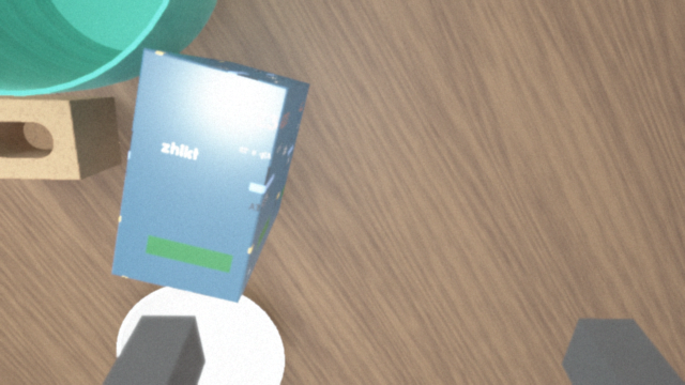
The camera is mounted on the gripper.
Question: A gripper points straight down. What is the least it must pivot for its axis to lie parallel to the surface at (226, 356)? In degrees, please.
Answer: 90

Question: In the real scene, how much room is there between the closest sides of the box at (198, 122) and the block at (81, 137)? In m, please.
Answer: 0.067

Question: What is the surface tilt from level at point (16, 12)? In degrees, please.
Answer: 71

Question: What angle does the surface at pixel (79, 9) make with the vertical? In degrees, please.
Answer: 90

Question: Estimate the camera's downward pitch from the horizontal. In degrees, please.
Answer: 75

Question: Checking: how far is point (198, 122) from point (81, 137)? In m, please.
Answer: 0.148

